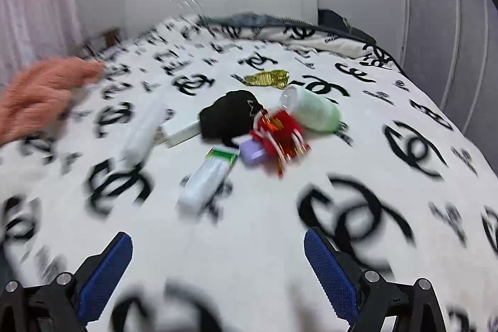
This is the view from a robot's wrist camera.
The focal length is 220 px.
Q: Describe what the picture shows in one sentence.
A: An open gripper with blue pads faces a group of small items, including a white tube, a black object, a red object and a pale green container, on a white cover printed with black interlocking-C logos.
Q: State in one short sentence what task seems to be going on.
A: A gripper seems to be approaching a cluster of small items, perhaps to pick one up.
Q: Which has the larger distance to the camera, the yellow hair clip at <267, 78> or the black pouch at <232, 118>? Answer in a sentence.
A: Between the yellow hair clip at <267, 78> and the black pouch at <232, 118>, the greater distance from the camera belongs to the yellow hair clip.
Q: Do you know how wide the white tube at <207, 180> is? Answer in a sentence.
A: The span of the white tube at <207, 180> from edge to edge is 31 mm.
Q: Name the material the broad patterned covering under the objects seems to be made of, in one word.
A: Fabric
